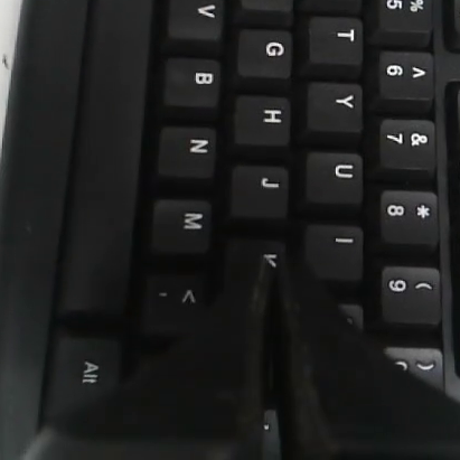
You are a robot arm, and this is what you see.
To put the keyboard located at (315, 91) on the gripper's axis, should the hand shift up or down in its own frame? Go up.
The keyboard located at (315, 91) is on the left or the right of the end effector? Going by the photo, right.
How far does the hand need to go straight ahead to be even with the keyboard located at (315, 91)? That'd be 0.04 meters.
